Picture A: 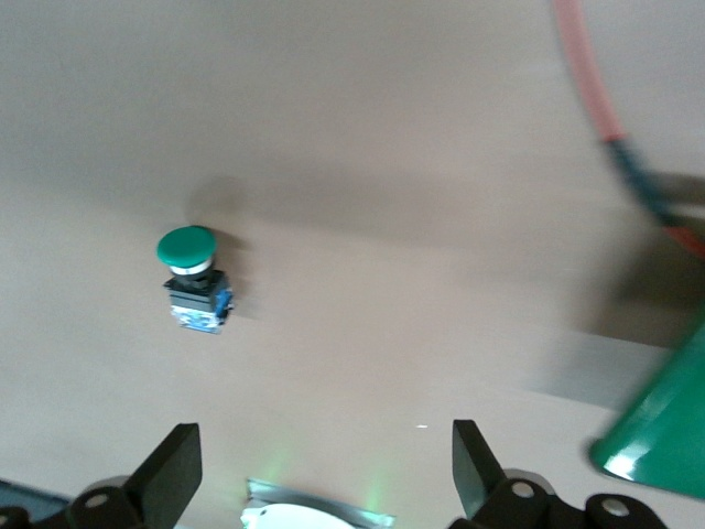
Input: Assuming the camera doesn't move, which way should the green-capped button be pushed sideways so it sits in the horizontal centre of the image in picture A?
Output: right
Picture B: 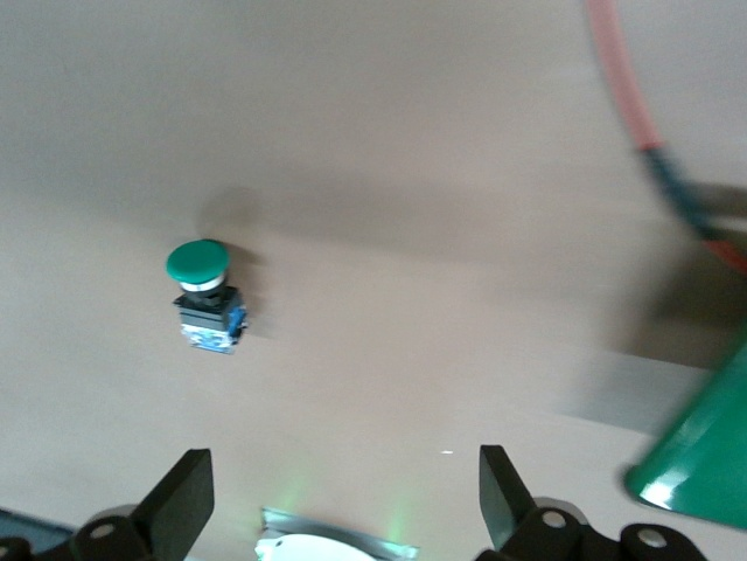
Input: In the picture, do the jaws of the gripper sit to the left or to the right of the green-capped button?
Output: right
